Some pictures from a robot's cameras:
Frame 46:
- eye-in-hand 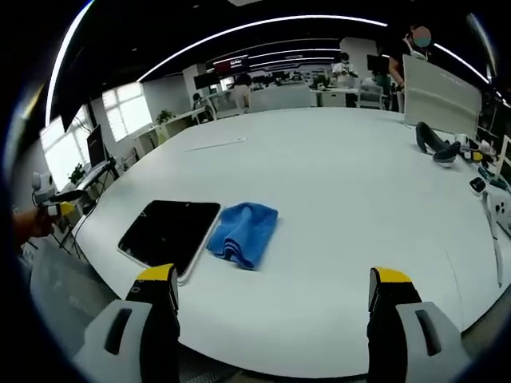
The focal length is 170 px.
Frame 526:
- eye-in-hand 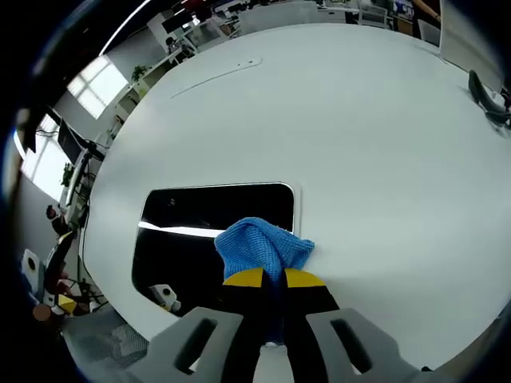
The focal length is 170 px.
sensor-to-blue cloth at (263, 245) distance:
0.103m.
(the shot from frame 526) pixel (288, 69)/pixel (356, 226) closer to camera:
Pixel (356, 226).
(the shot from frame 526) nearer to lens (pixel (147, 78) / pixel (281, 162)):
Pixel (281, 162).
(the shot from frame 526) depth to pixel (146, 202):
0.214m.
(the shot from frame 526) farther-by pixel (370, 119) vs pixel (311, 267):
0.043m.
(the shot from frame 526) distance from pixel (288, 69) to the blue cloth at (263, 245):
0.329m.
